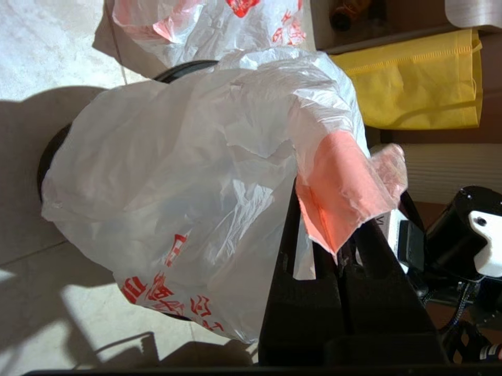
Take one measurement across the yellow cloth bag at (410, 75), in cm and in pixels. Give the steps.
Physical size ≈ 18.6 cm
Edges: (404, 41), (421, 129)
Apparent size = sqrt((421 - 404)^2 + (129 - 41)^2) = 90 px
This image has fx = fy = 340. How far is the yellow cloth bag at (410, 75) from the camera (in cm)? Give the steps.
Distance = focal length * physical size / apparent size = 340 * 18.6 / 90 = 70.3 cm
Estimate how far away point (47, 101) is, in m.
0.462
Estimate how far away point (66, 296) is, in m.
0.488
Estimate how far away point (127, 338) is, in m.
0.560
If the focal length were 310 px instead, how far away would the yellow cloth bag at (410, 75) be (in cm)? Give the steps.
Distance = focal length * physical size / apparent size = 310 * 18.6 / 90 = 64.1 cm
